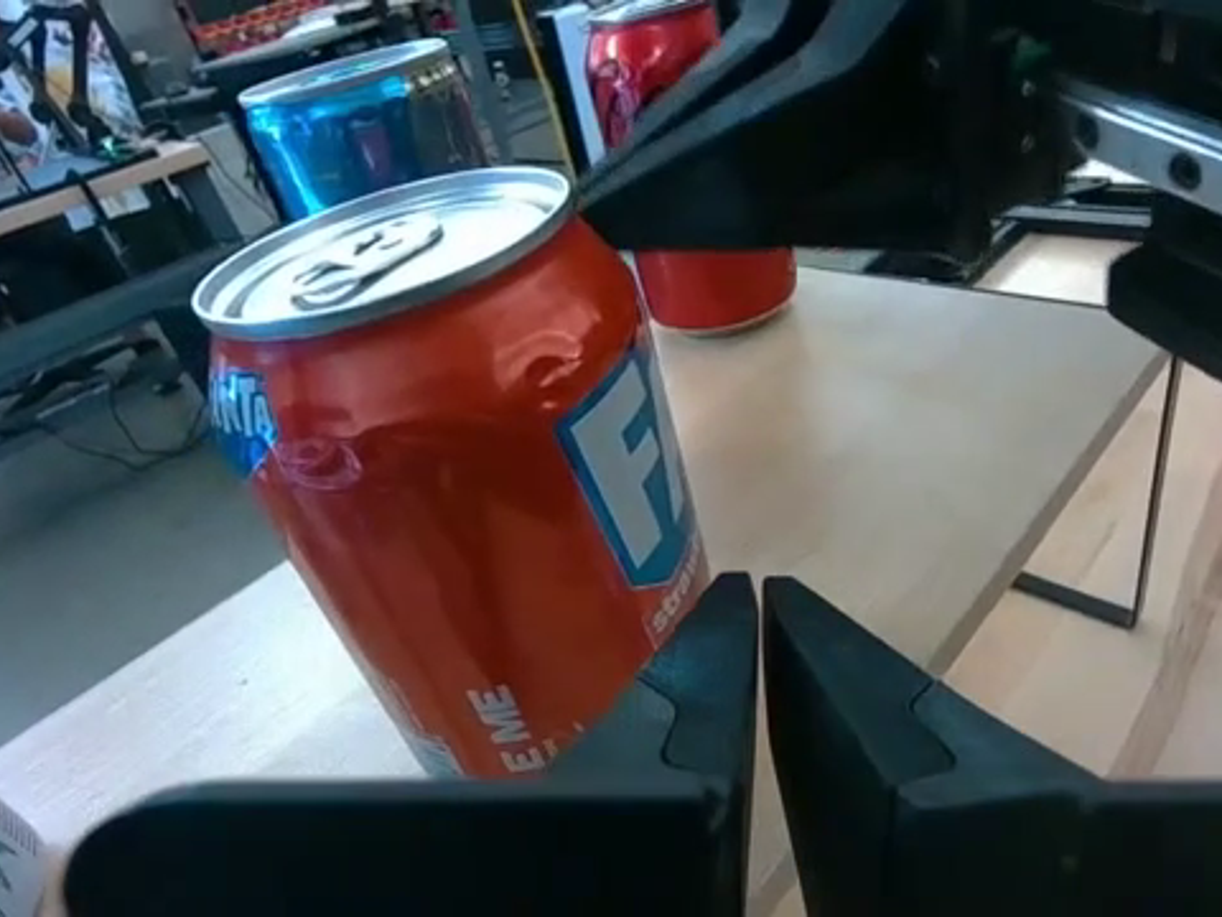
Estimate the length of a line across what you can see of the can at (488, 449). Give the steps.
True size ~ 5.9 cm
Edge pixels: (295, 567), (656, 348)
Apparent size = sqrt((656 - 295)**2 + (567 - 348)**2) = 422 px
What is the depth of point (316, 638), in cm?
23.5
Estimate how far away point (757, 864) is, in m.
0.158
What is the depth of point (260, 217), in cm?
294.0
